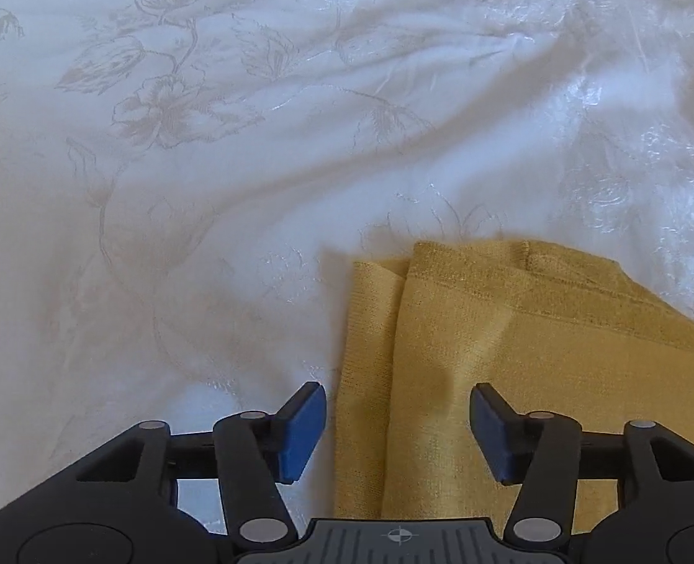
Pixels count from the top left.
In this photo, of the surface at (153, 241) and the white bedspread at (279, 91), the one closer to the camera is the surface at (153, 241).
In this photo, of the surface at (621, 167) and the surface at (645, 359), the one closer to the camera is the surface at (645, 359).
In this photo, of the surface at (187, 291) and the surface at (87, 148), the one closer to the camera is the surface at (187, 291).
The camera is separated from the surface at (340, 309) by 191 millimeters.
From where the picture was taken, the surface at (18, 355) is about 164 millimeters away.
The distance separating the white bedspread at (279, 91) and the surface at (18, 355) is roughly 198 millimeters.
